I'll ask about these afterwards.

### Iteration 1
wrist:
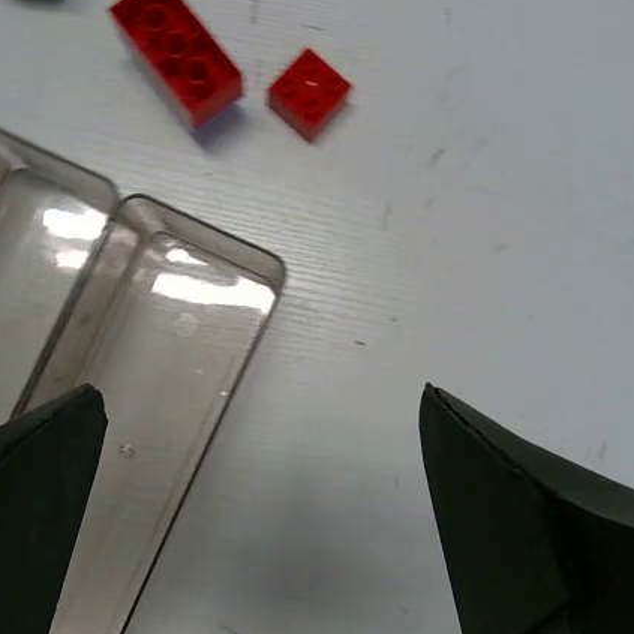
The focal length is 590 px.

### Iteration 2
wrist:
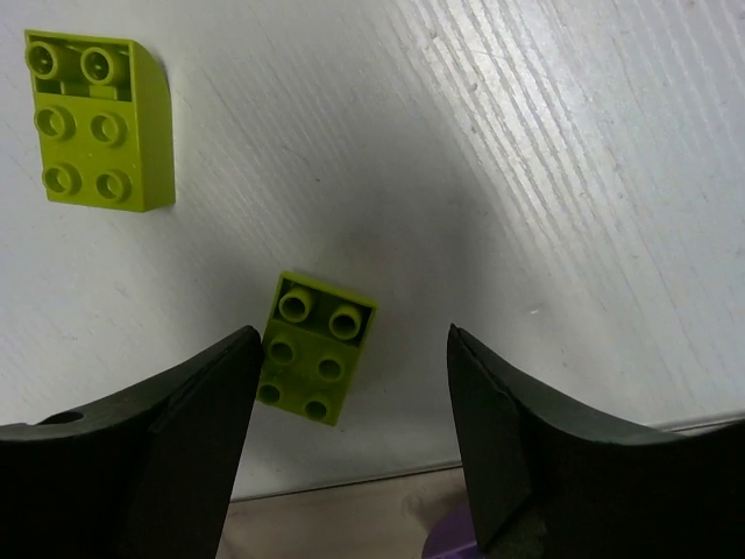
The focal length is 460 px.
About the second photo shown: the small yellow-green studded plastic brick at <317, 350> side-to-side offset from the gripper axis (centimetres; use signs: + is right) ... -1.1
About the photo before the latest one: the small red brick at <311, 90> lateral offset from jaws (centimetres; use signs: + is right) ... 1.8
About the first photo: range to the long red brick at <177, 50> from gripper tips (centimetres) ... 20.5
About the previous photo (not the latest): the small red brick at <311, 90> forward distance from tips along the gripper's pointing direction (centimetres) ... 20.1
